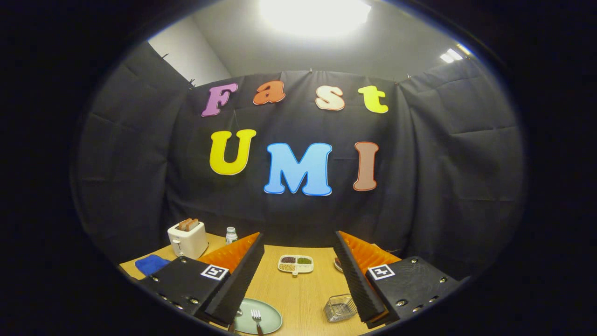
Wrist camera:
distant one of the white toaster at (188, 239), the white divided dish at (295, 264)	The white divided dish.
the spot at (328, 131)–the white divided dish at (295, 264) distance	733 mm.
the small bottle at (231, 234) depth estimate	560 mm.
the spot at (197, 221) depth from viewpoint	588 mm.
